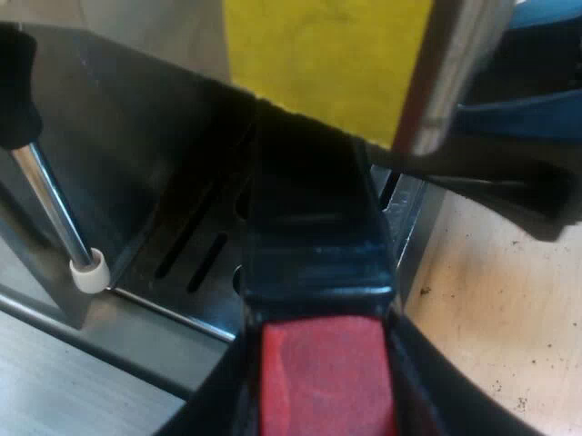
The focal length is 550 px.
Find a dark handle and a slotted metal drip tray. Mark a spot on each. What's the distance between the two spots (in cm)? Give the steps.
Dark handle: pixel (21, 123), depth ~ 14.2 cm
Slotted metal drip tray: pixel (183, 274), depth ~ 24.7 cm
Gap across the image ~ 5.1 cm
Depth gap = 24.7 - 14.2 = 10.5 cm
Straight-line distance = sqrt(gap across the image**2 + depth gap**2) = sqrt(5.1**2 + 10.5**2) = 11.7 cm
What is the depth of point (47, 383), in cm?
22.4
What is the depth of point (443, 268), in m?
0.32
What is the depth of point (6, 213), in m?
0.18
